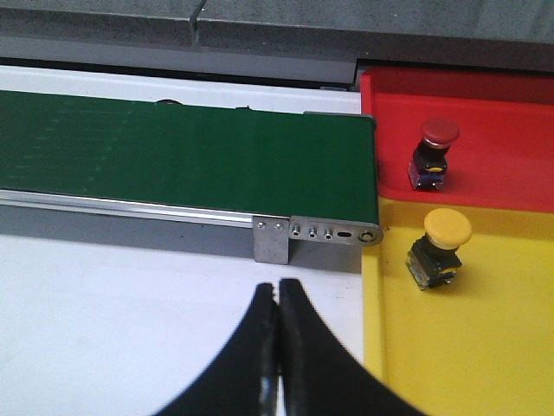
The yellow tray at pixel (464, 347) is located 303 mm from the end effector's fingertips.
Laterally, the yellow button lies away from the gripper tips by 137 mm right.
